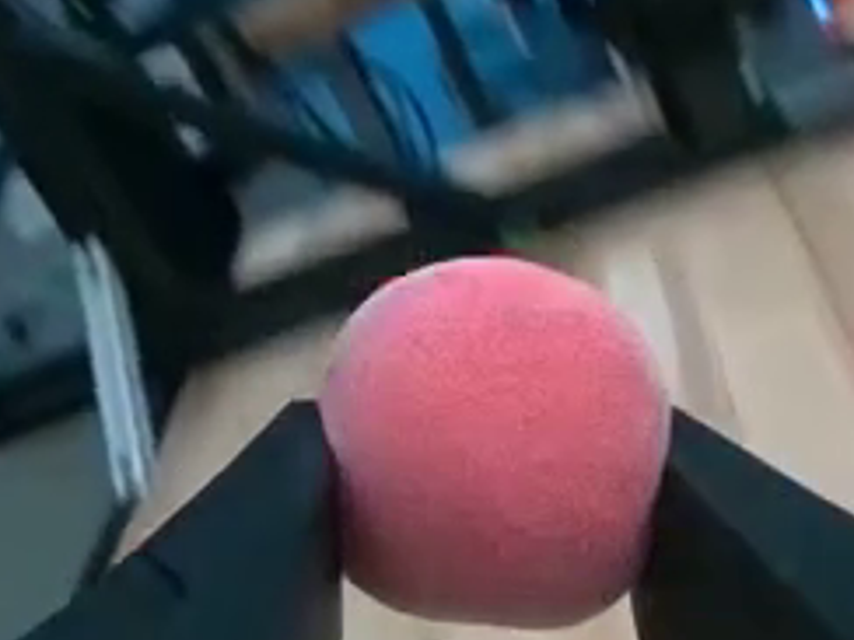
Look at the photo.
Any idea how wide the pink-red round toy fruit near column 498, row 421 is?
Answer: Something like 28 mm.
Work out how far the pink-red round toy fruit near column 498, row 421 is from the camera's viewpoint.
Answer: Approximately 89 mm.
